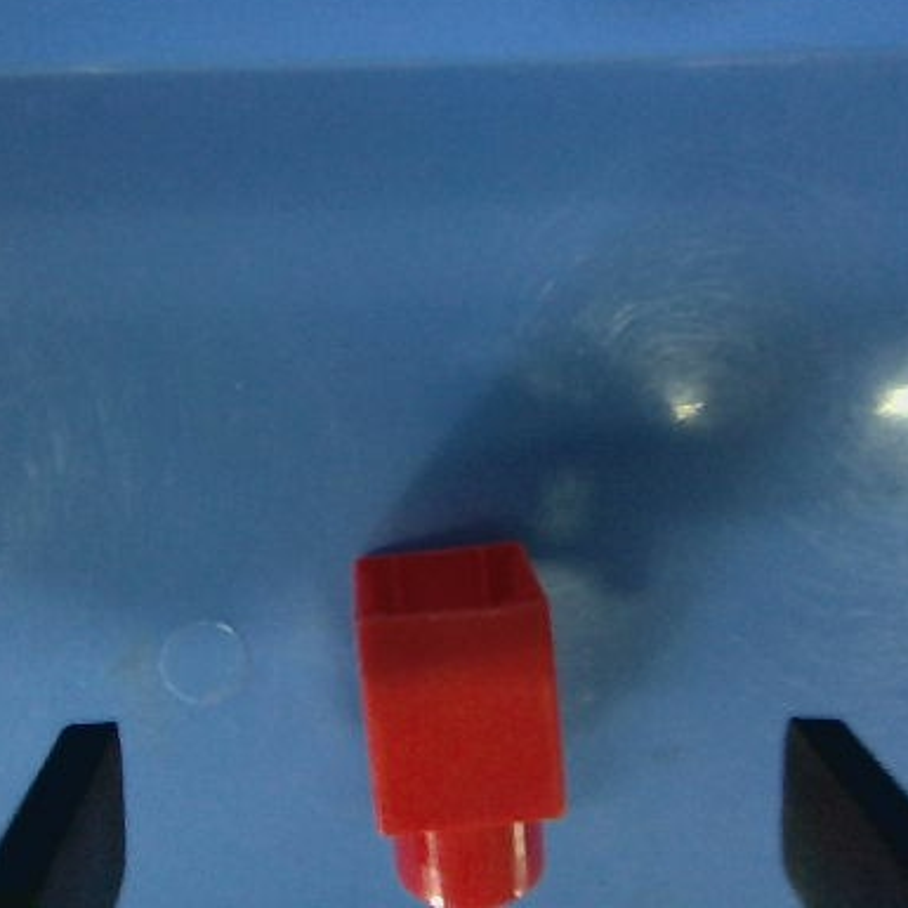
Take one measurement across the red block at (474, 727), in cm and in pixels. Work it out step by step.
Physical size: about 3.0 cm
Edge pixels: (369, 737), (557, 720)
Size in pixels = sqrt((557 - 369)^2 + (737 - 720)^2) = 189 px
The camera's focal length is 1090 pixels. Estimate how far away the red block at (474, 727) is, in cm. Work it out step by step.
Distance = focal length * physical size / size in pixels = 1090 * 3.0 / 189 = 17.3 cm
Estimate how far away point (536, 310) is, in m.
0.20
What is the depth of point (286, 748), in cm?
21.1
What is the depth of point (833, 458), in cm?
20.5
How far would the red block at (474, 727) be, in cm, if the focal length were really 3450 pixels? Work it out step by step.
Distance = focal length * physical size / size in pixels = 3450 * 3.0 / 189 = 54.8 cm
